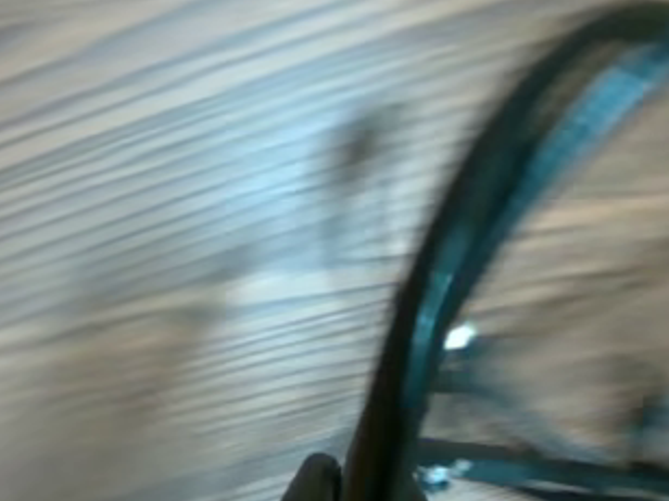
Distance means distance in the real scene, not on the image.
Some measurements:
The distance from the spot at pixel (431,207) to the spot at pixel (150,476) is 16.0 cm.
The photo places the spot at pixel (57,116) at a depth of 28.4 cm.
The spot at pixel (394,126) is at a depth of 30.7 cm.
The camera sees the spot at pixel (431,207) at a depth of 30.8 cm.
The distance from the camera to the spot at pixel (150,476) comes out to 28.3 cm.
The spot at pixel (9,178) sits 27.9 cm from the camera.
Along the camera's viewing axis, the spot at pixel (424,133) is 30.9 cm out.
